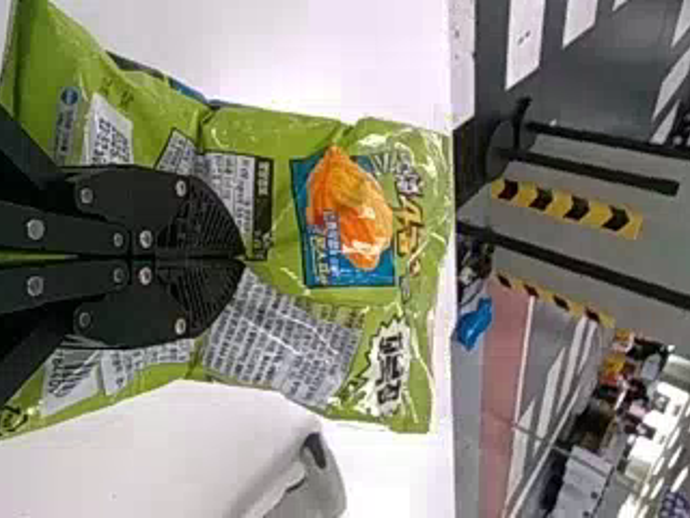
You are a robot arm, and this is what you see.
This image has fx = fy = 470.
Question: From the camera's point of view, is point (x=645, y=255) more than 140 centimetres away?
Answer: yes

Question: Estimate how far from the lens point (x=492, y=344) is.
Answer: 365 centimetres

Question: Of the two, point (x=583, y=195) and point (x=572, y=348), which is closest to the camera?
Answer: point (x=583, y=195)

Question: What is the distance between the camera and point (x=606, y=201)?
Answer: 225 centimetres

Question: Which has the lower depth value, point (x=156, y=426) or point (x=641, y=450)?
Answer: point (x=156, y=426)

Question: How far are point (x=645, y=255) and point (x=583, y=195) from each other?
Answer: 42 centimetres

Question: If you measured straight from point (x=492, y=344) to point (x=606, y=201) with a ruler, what would you get?
Answer: 171 centimetres

